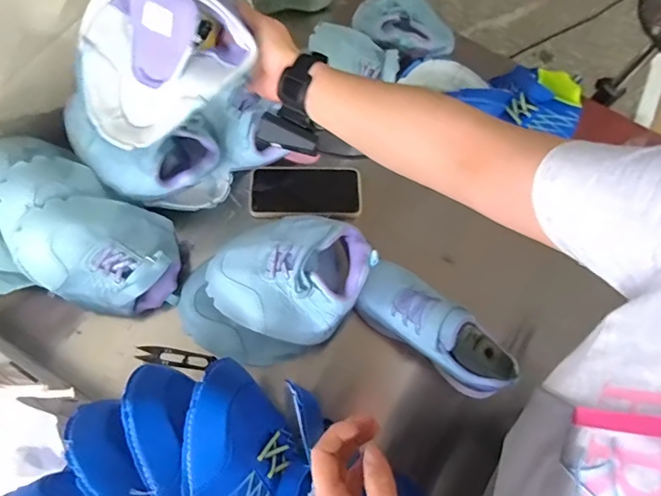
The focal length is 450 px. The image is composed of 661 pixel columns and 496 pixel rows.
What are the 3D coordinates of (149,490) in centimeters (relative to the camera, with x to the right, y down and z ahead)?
(-15.8, 21.3, 39.0)

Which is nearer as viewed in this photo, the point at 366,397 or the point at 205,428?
the point at 205,428

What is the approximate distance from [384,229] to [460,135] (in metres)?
0.298

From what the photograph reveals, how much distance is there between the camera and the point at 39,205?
0.500 meters

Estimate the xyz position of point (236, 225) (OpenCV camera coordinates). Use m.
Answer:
(-0.137, -0.032, 0.650)

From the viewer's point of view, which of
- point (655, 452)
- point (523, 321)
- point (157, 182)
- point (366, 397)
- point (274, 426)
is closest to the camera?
point (655, 452)

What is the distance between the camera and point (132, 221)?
55.7 centimetres

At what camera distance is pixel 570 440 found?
259 mm

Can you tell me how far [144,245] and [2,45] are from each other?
267 mm

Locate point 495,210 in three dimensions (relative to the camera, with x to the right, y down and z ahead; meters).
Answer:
(0.135, -0.031, 0.365)

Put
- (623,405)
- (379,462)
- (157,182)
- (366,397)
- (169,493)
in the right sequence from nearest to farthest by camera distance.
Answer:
(623,405) → (379,462) → (169,493) → (157,182) → (366,397)

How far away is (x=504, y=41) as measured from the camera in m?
1.804

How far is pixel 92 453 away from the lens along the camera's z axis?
40.0 centimetres

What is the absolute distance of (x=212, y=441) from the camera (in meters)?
0.409

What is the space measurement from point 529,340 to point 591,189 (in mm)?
385

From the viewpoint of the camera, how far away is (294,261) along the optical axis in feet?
1.744

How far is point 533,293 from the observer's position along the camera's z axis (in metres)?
0.610

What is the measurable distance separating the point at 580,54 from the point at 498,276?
161.0 cm

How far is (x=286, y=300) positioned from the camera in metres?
0.524

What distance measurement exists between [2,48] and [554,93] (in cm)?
72.0

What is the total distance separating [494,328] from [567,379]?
1.147 feet

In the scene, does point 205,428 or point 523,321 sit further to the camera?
point 523,321

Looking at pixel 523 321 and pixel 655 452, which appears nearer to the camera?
pixel 655 452
